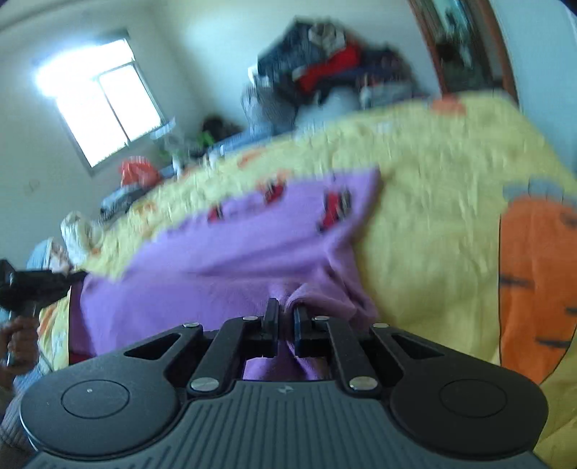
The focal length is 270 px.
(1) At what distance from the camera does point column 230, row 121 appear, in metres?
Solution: Looks like 2.981 m.
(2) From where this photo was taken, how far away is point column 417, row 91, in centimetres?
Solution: 168.3 cm or so.
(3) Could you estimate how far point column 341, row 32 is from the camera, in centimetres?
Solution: 161.8 cm from the camera.
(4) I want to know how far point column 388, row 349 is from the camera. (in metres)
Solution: Somewhere near 0.069 m.
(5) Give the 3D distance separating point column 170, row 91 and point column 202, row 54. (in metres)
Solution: About 0.588 m, straight-line.
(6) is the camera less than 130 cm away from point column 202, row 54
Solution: no
